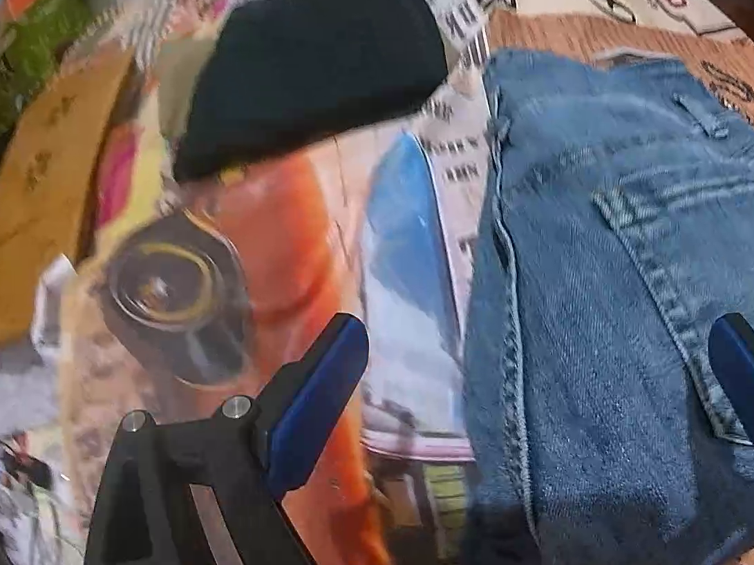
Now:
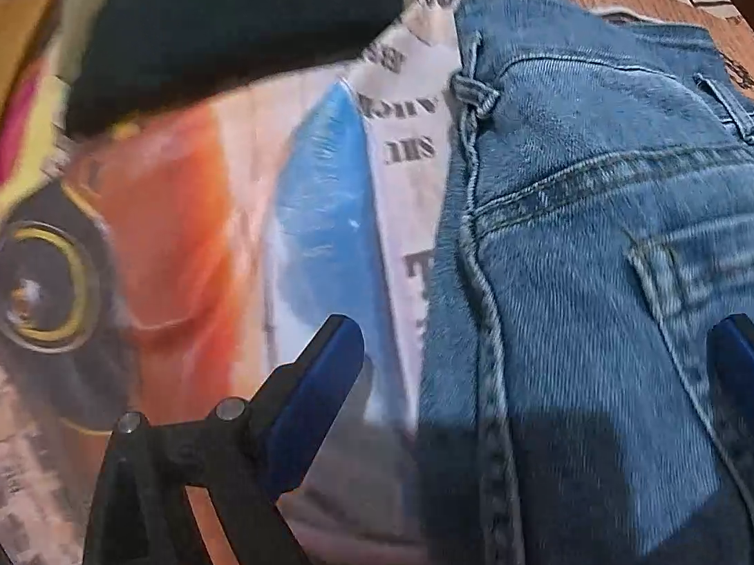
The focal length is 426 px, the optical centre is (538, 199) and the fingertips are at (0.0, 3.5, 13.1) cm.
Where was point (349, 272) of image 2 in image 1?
[420, 253]
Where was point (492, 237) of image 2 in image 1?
[511, 208]
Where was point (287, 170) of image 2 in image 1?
[372, 195]
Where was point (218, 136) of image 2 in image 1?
[314, 175]
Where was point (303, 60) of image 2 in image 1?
[374, 117]
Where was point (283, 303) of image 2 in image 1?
[373, 279]
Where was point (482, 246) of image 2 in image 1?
[505, 215]
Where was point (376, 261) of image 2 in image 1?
[439, 244]
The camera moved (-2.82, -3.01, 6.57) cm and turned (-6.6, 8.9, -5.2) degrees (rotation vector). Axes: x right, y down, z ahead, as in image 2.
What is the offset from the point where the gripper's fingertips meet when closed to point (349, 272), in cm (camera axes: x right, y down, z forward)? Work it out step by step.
Same point in image 1: (420, 253)
Lens distortion: noticeable, but triangulation still works here
Corrected for the turn = (420, 253) rotated by (6.6, -8.9, 5.2) degrees = (344, 191)
Parallax in y = 191 - 272 = -81 px
Pixels from centre = 191 - 199 = -8 px
Depth = (focal length * move down - pixels from centre * move ahead) / parallax = (426 * (-3.01) - (-8) * 6.57) / (-81) = (-1282.26 - (-52.56)) / (-81) = -1229.7 / (-81) = 15.2 cm
Right of the camera ≈ -7.3 cm
Down from the camera ≈ 2.8 cm
Offset = (right, down, depth) - fingertips = (-7.3, 2.8, 15.2) - (0.0, 3.5, 13.1) = (-7.3, -0.7, 2.1) cm
Between the fingers? no
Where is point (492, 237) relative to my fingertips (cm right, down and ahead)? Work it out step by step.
Same point in image 1: (511, 208)
Lens distortion: small
Corrected for the turn = (511, 208) rotated by (6.6, -8.9, 5.2) degrees = (445, 153)
Parallax in y = 153 - 237 = -84 px
Pixels from centre = 153 - 199 = -46 px
Depth = (focal length * move down - pixels from centre * move ahead) / parallax = (426 * (-3.01) - (-46) * 6.57) / (-84) = (-1282.26 - (-302.22)) / (-84) = -980.04 / (-84) = 11.7 cm
Right of the camera = (x - centre x) * depth / focal length = (492 - 538) * 11.7 / 426 = -1.3 cm
Down from the camera = (y - centre y) * depth / focal length = (237 - 199) * 11.7 / 426 = 1.0 cm
Offset = (right, down, depth) - fingertips = (-1.3, 1.0, 11.7) - (0.0, 3.5, 13.1) = (-1.3, -2.5, -1.4) cm
Between the fingers? no
